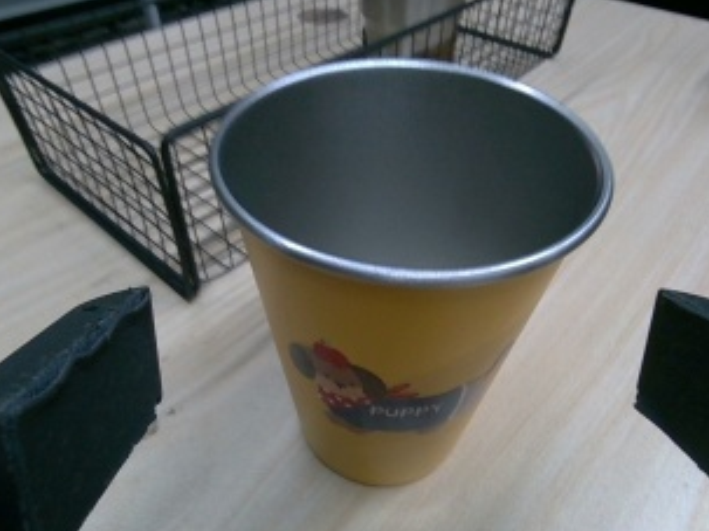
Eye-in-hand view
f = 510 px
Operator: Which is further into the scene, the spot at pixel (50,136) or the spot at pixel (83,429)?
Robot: The spot at pixel (50,136).
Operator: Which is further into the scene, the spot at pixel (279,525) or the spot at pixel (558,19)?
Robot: The spot at pixel (558,19).
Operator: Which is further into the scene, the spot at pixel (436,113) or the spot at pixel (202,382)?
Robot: The spot at pixel (202,382).
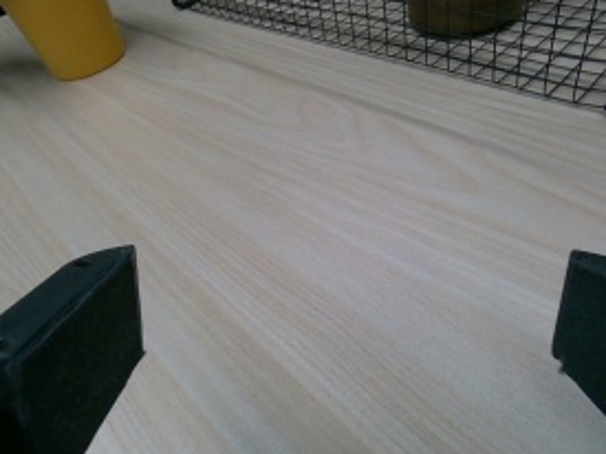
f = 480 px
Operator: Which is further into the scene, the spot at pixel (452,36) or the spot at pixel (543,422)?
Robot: The spot at pixel (452,36).
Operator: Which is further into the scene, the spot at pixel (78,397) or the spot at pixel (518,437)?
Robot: The spot at pixel (518,437).
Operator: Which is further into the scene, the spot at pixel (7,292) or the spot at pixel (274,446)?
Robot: The spot at pixel (7,292).
